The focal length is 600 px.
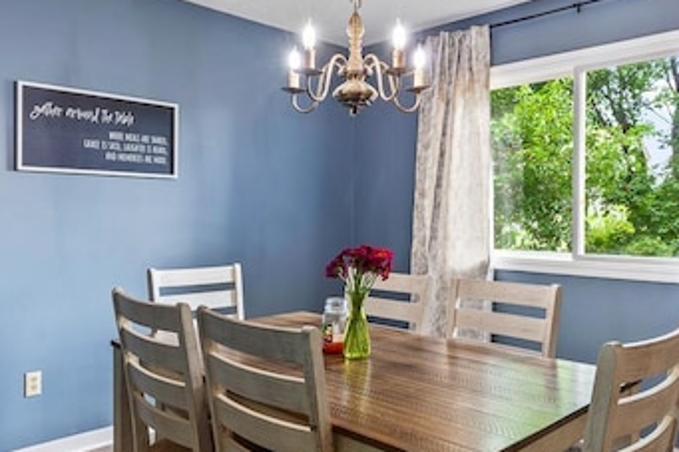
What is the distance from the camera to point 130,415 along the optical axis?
2.08 meters

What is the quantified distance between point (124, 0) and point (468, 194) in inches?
88.3

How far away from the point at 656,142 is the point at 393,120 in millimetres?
1692

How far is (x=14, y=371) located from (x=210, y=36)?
212 centimetres

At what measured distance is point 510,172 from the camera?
3648 millimetres

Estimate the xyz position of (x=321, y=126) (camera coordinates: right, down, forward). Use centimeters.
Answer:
(-13, -71, 423)

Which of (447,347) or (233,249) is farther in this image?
(233,249)

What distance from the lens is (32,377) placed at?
2.94 m

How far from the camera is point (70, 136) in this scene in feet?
9.99

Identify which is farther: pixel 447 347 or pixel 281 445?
pixel 447 347

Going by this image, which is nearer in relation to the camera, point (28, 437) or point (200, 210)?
point (28, 437)

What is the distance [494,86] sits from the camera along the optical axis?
143 inches

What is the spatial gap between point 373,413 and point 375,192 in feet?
9.55

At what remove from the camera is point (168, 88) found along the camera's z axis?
11.2 feet

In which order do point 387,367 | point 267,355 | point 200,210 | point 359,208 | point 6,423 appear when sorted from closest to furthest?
point 267,355, point 387,367, point 6,423, point 200,210, point 359,208

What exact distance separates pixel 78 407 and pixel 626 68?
133 inches

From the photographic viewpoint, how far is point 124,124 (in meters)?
3.23

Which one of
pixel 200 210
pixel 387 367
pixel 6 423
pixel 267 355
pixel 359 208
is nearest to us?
pixel 267 355

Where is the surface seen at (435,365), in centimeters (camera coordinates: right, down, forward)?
(31, 45, 192)

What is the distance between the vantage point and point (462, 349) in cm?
213

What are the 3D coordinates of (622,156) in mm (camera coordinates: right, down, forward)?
(1522, -375, 3177)

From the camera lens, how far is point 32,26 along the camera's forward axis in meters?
2.93

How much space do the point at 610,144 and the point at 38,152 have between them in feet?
9.74
